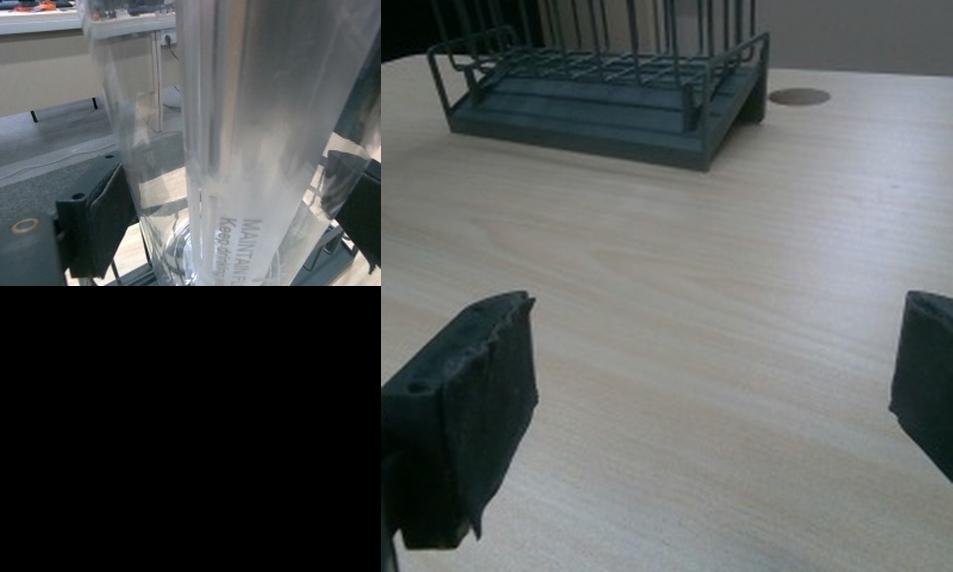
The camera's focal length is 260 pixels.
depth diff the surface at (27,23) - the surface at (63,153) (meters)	-0.43
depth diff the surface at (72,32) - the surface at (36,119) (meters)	-0.63
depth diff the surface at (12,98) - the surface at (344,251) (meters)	1.03
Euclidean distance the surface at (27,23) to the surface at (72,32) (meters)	0.18
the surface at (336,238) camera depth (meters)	0.24
